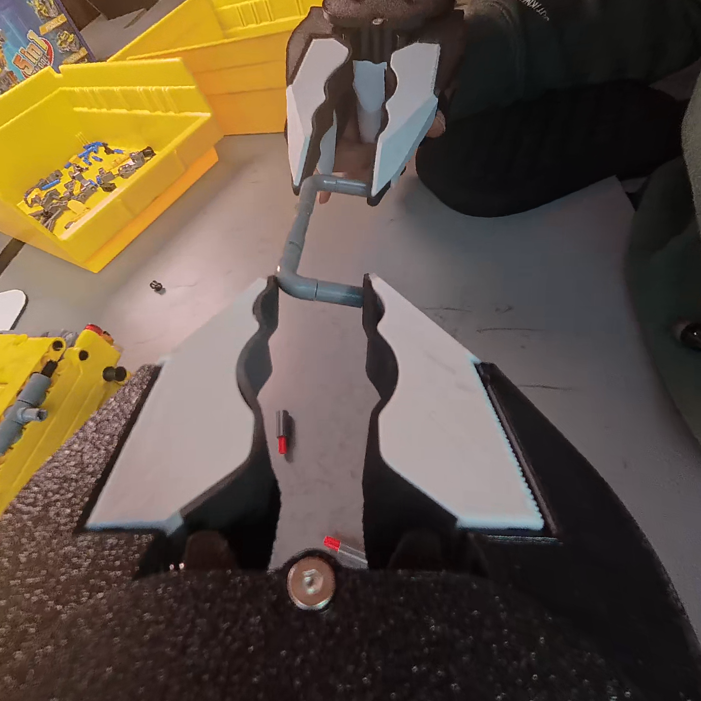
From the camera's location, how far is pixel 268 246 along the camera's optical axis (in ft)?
1.11

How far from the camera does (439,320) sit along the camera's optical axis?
0.851ft

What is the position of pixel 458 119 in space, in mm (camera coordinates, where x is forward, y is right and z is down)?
(332, 87, -193)

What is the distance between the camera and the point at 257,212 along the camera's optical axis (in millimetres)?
370

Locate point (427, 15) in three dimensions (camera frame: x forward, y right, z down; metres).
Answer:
(0.211, 0.040, -0.182)

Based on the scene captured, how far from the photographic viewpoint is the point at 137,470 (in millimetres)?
70

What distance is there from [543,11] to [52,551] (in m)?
0.39

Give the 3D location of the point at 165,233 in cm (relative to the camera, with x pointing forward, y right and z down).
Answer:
(38.6, -18.6, -11.8)

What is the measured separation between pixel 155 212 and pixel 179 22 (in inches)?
11.72

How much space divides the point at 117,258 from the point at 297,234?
32.0cm

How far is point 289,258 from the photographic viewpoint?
5.42 inches

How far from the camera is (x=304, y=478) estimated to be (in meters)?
0.22

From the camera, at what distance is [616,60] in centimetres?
30.2

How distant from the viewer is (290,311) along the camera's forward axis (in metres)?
0.29

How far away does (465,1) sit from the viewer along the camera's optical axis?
0.52 meters

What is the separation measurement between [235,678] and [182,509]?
25 mm
